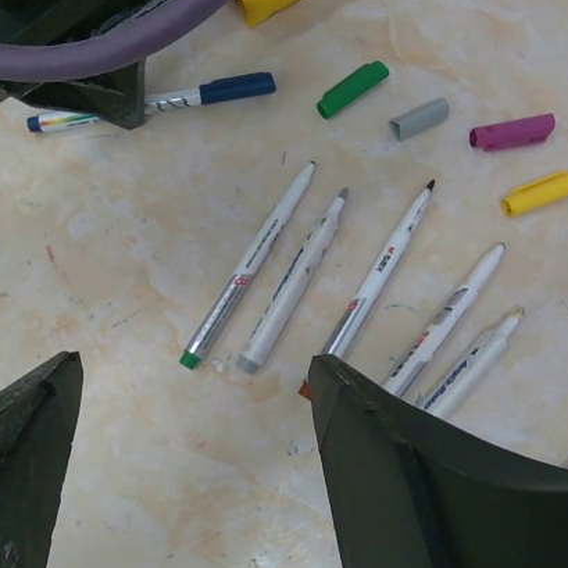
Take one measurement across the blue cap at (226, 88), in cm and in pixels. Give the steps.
Actual size ≈ 4.1 cm
Edge pixels: (199, 93), (273, 81)
Apparent size = sqrt((273 - 199)^2 + (93 - 81)^2) = 75 px
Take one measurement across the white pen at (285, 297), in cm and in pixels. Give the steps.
Actual size ≈ 11.2 cm
Edge pixels: (245, 371), (346, 189)
Apparent size = sqrt((346 - 245)^2 + (371 - 189)^2) = 208 px
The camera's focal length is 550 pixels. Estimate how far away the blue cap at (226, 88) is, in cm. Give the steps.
Depth = focal length * actual size / apparent size = 550 * 4.1 / 75 = 30.1 cm
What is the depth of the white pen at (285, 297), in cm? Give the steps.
Depth = focal length * actual size / apparent size = 550 * 11.2 / 208 = 29.6 cm
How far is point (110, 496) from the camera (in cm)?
28.5
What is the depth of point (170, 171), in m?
0.307
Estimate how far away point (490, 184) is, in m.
0.294
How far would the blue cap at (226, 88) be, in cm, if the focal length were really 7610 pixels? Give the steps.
Depth = focal length * actual size / apparent size = 7610 * 4.1 / 75 = 416.0 cm
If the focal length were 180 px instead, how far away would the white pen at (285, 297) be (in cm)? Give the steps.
Depth = focal length * actual size / apparent size = 180 * 11.2 / 208 = 9.7 cm
